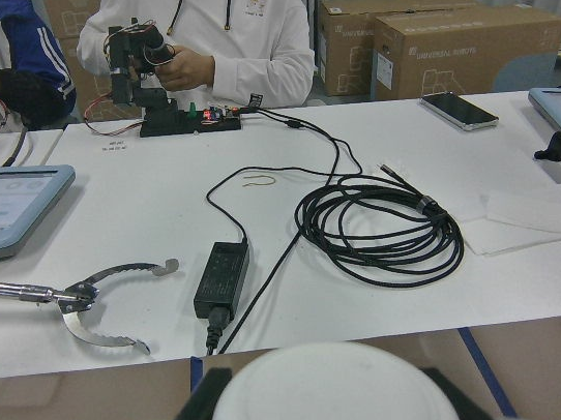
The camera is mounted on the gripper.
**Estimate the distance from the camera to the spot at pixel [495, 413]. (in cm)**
36.6

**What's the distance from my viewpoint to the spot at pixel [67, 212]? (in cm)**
74.1

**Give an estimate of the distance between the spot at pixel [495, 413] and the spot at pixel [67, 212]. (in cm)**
63.6

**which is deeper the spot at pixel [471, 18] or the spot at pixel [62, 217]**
spot at pixel [471, 18]

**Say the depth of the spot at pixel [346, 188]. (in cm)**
74.2

